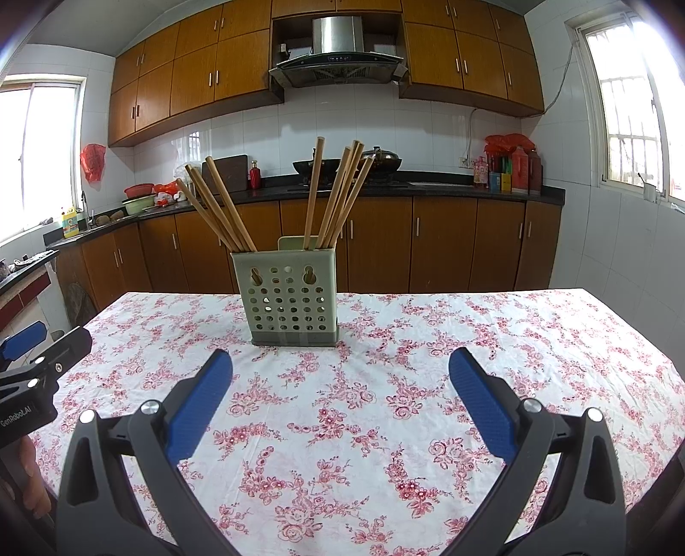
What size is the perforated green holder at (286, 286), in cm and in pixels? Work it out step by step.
Physical size ≈ 15.1 cm
Edges: (282, 237), (287, 345)
Size in the image = √((287 − 282)² + (345 − 237)²) = 108 px
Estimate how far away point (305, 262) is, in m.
0.305
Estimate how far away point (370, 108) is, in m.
1.642
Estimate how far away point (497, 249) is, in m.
1.449
